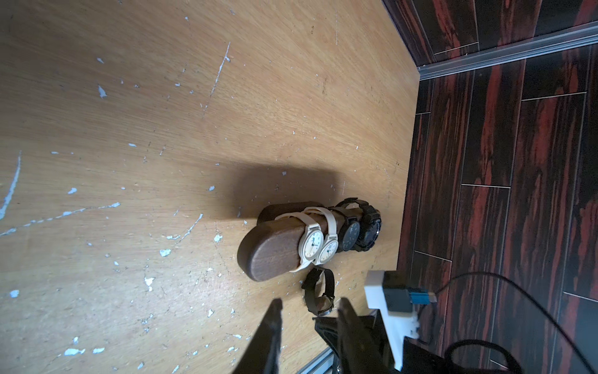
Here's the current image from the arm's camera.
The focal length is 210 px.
The approach-axis offset between the TCP and the black watch at 370,222 is 18.2 cm.
With respect to the fingers, the black watch at 370,222 is located on the right.
